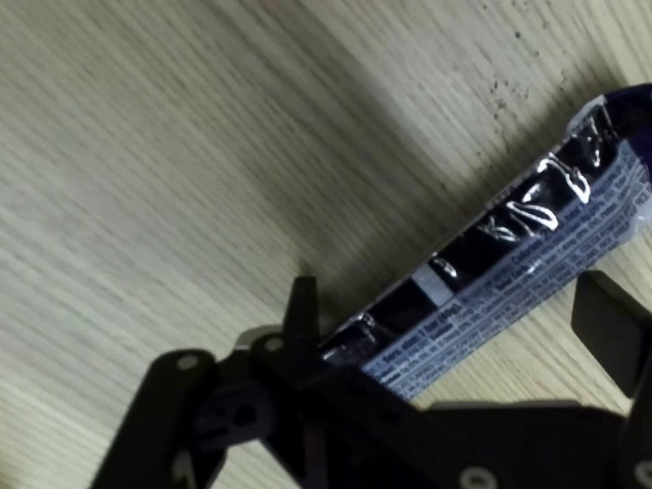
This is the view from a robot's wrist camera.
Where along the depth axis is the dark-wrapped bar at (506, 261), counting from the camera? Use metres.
I'd estimate 0.137 m.

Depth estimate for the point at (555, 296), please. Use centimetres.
The point at (555, 296) sits about 16.6 cm away.

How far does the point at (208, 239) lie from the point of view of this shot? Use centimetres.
Somewhere near 15.2 cm.

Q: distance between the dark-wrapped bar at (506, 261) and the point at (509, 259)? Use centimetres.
Close to 0.1 cm.

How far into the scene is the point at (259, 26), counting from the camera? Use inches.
The camera is 4.9 in from the point at (259, 26).

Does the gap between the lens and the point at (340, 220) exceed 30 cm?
no

